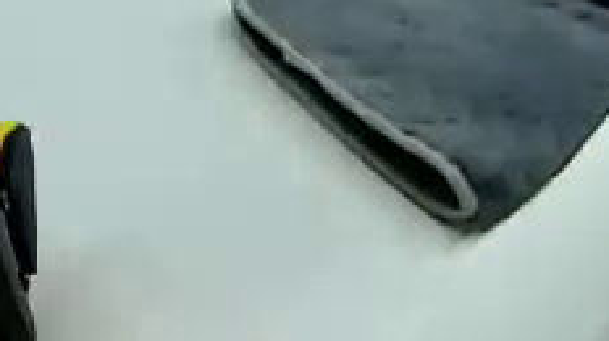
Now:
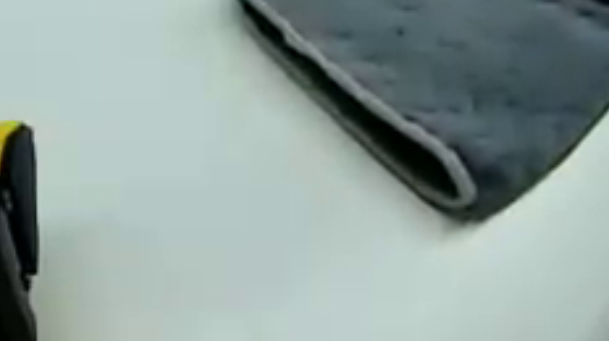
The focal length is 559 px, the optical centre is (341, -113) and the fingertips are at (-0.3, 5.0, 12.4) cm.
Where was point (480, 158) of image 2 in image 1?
[481, 169]
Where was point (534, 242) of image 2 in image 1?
[537, 250]
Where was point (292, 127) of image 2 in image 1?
[292, 142]
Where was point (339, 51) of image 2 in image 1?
[337, 66]
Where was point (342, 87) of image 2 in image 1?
[341, 103]
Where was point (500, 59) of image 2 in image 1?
[499, 67]
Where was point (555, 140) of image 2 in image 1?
[555, 148]
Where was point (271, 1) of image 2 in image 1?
[269, 20]
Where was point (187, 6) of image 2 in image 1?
[186, 23]
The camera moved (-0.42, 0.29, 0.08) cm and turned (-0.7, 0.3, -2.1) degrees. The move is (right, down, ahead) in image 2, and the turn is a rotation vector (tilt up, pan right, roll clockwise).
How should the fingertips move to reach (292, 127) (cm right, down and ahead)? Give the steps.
In image 1: (292, 142)
Lens distortion: large, but it has little effect on this depth
With the camera's turn undone = (292, 142) rotated by (0.7, -0.3, 2.1) degrees = (280, 132)
Disparity in x = 280 − 292 = -12 px
Pixels from centre = 280 − 341 = -61 px
Depth = (focal length × move right − pixels from centre × move ahead) / disparity = (559 × (-0.42) − (-61) × 0.08) / (-12) = (-234.78 − (-4.88)) / (-12) = -229.9 / (-12) = 19.2 cm
Right of the camera ≈ -1.8 cm
Down from the camera ≈ 8.8 cm
Offset = (right, down, depth) − fingertips = (-1.8, 8.8, 19.2) − (-0.3, 5.0, 12.4) = (-1.5, 3.8, 6.8) cm
Would the fingertips close on that exact spot? no
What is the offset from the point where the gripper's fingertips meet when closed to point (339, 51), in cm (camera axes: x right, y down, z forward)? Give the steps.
In image 1: (337, 66)
Lens distortion: too large to triangulate
Depth ≈ 21.2 cm
Right of the camera ≈ -0.1 cm
Down from the camera ≈ 6.4 cm
Offset = (right, down, depth) − fingertips = (-0.1, 6.4, 21.2) − (-0.3, 5.0, 12.4) = (0.2, 1.4, 8.8) cm
Would the fingertips close on that exact spot? no
